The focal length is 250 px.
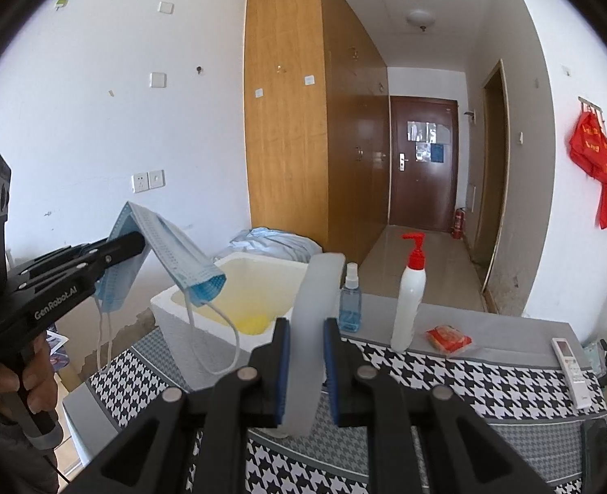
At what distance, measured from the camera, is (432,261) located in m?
2.456

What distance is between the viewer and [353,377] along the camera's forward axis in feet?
0.234

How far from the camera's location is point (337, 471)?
192 mm

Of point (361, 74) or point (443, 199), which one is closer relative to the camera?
point (361, 74)

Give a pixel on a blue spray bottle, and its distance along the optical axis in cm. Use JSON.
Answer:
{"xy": [350, 305], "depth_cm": 42.7}

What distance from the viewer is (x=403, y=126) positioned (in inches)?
125.22

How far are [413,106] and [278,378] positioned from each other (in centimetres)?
396.6

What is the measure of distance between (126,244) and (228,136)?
148.2 centimetres

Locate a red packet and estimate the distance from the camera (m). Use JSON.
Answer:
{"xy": [448, 337], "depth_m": 0.359}

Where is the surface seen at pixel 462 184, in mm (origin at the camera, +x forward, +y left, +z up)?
(3054, -2334, 953)

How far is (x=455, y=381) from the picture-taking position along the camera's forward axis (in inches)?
11.47

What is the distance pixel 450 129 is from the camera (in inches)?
112.97

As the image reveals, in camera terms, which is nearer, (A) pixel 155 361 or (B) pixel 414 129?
(A) pixel 155 361

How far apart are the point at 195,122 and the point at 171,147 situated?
21.8 centimetres

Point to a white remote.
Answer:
(570, 364)

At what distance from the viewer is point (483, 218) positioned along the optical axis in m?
2.158

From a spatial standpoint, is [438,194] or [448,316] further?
[438,194]

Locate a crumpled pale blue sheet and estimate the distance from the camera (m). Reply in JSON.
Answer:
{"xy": [273, 238], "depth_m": 1.579}

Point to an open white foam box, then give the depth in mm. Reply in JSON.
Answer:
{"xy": [175, 309], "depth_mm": 237}

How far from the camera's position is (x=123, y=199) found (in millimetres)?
894

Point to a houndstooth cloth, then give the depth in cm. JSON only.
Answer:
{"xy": [448, 375], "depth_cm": 30.6}

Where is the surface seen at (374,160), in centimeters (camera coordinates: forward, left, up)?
(247.8, -75.0, 92.4)

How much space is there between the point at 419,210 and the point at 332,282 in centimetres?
383.4
